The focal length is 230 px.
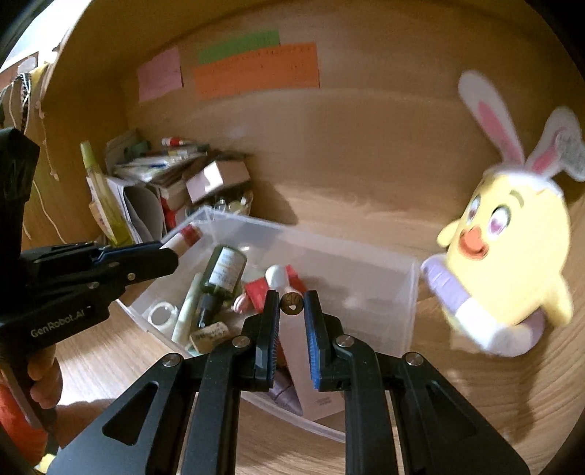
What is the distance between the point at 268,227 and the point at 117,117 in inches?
18.95

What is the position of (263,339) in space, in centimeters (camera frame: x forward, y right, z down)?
(8.0, -0.9, 3.7)

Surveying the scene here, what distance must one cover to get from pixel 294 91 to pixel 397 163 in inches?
6.22

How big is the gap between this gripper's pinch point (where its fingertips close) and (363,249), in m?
0.104

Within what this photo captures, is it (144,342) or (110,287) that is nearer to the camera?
(110,287)

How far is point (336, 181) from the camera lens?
11.63 inches

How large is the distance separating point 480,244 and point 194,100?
42.9 cm

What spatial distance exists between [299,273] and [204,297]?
0.111 metres

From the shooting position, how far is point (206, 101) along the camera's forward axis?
0.959 ft

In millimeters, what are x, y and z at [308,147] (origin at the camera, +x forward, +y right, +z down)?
(282, 27, -127)

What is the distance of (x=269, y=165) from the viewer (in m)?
0.324

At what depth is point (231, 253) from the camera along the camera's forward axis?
0.776 feet

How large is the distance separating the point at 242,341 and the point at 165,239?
0.609 feet

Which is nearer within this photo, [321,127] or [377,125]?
[377,125]

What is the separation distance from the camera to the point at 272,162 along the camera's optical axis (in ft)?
1.044

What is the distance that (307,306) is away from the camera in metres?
0.106

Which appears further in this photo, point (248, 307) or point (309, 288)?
point (309, 288)

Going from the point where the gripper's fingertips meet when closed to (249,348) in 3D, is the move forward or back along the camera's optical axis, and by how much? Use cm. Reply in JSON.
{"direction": "back", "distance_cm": 5.3}

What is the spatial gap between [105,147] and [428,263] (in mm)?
551

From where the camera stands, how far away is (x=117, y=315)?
0.233 m

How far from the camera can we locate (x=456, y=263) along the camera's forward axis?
168mm

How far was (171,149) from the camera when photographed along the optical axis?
1.075 ft

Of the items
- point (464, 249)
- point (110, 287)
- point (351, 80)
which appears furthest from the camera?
point (351, 80)

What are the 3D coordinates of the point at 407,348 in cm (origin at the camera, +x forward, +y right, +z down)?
(11.9, 7.7, 6.8)

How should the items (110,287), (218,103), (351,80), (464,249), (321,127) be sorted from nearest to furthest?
(110,287), (464,249), (351,80), (321,127), (218,103)

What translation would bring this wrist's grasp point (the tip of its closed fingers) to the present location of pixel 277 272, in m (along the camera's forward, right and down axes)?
(0.083, -0.011, -0.009)

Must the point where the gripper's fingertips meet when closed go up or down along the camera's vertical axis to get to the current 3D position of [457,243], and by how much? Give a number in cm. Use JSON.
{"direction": "up", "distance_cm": 3.6}
